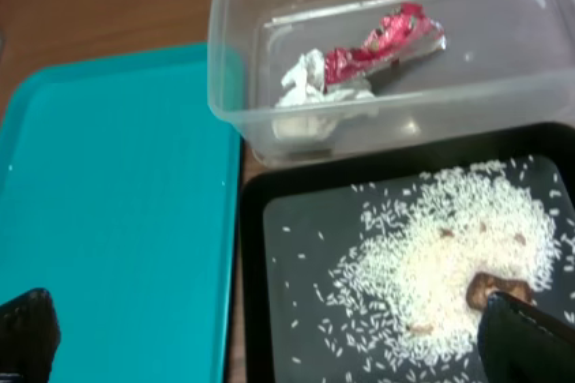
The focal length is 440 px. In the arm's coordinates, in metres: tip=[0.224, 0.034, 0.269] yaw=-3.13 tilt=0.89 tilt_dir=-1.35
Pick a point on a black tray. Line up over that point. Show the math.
Black tray: at (549, 145)
Where the gripper would land: (357, 347)
Gap right in the image ~ 0.165 m
Gap up in the image ~ 0.147 m
Image right, in the arm's axes = (cos(yaw), sin(yaw)) = (cos(-3.13), sin(-3.13)) = (-1.000, -0.012)
Image up, in the arm's axes = (-sin(yaw), cos(yaw)) = (0.012, -1.000)
Move = gap right * image right + gap up * image up = 0.165 * (-1.000, -0.012) + 0.147 * (0.012, -1.000) = (-0.163, -0.149) m
New position = tip + move = (0.224, 0.034) + (-0.163, -0.149) = (0.061, -0.115) m
Length of the move = sqrt((-0.163)**2 + (-0.149)**2) = 0.221 m
Lined up already (within 0.02 m)? 0.221 >= 0.02, so no
